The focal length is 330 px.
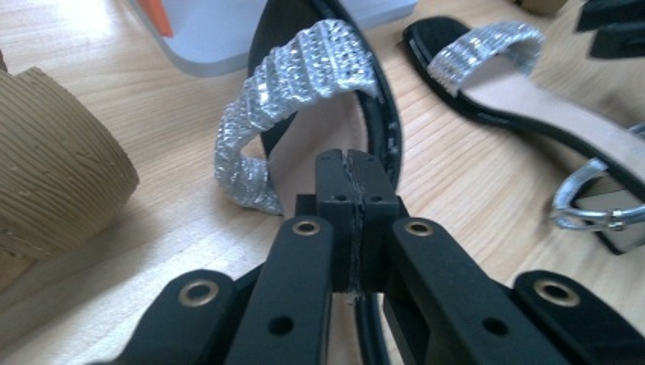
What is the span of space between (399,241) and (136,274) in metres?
0.135

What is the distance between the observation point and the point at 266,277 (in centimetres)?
6.2

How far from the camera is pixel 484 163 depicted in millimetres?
248

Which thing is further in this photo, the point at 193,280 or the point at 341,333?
the point at 341,333

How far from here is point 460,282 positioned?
0.197 feet

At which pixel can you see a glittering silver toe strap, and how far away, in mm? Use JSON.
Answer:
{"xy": [303, 75], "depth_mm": 120}

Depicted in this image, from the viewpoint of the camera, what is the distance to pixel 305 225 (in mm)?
81

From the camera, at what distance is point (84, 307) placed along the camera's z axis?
143 mm

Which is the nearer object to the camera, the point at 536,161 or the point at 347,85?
the point at 347,85

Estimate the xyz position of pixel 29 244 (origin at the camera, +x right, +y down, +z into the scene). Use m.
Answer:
(-0.094, 0.020, 0.105)

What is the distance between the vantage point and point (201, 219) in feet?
0.570

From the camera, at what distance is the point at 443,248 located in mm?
70

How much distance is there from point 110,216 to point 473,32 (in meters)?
0.269

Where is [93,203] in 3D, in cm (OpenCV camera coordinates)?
(-8.0, 0.7, 11.5)

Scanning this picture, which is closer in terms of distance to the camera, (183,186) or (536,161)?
(183,186)

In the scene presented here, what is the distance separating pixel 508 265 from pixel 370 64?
16.7 centimetres

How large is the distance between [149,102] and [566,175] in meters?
0.313

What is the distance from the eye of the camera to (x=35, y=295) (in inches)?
5.53
